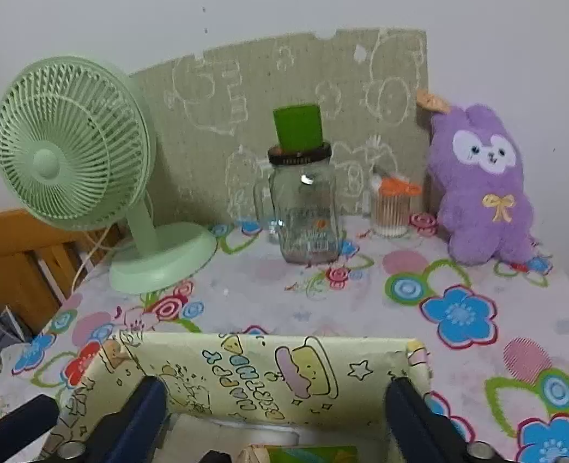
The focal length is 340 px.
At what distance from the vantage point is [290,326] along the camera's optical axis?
1.054 feet

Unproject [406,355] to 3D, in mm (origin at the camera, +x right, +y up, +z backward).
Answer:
(64, -62, -156)

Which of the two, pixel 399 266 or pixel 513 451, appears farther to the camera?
pixel 399 266

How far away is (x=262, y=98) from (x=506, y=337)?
1.404 ft

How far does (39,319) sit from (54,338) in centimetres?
54.5

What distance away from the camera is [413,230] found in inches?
17.81

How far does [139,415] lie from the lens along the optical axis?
0.246 feet

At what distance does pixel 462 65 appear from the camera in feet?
1.286

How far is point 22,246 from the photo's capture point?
2.006ft

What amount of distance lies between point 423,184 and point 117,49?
52.5 cm

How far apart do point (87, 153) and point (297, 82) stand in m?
0.294

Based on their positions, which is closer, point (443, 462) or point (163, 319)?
point (443, 462)

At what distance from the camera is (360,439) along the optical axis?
18.8 centimetres

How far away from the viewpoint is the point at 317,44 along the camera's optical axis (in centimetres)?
41.6

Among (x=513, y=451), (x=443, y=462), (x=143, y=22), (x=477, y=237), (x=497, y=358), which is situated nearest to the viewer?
(x=443, y=462)

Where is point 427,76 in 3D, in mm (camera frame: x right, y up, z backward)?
(200, 229, -412)

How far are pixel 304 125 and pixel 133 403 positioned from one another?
319 mm

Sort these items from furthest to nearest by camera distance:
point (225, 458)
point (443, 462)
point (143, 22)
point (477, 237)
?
point (143, 22)
point (477, 237)
point (225, 458)
point (443, 462)

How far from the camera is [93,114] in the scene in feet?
0.895

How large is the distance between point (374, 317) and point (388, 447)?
0.152m

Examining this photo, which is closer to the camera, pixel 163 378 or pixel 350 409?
pixel 350 409

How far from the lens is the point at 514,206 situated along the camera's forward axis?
33.7 cm

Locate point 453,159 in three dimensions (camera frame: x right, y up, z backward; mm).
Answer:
(207, 97, -373)
